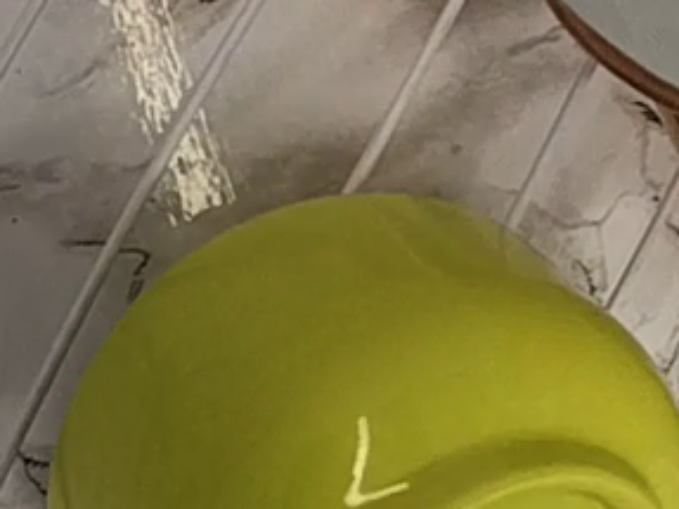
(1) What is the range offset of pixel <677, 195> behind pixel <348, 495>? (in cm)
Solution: 9.7
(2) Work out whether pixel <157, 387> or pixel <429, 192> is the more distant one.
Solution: pixel <429, 192>
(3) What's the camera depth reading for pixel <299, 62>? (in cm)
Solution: 15.6
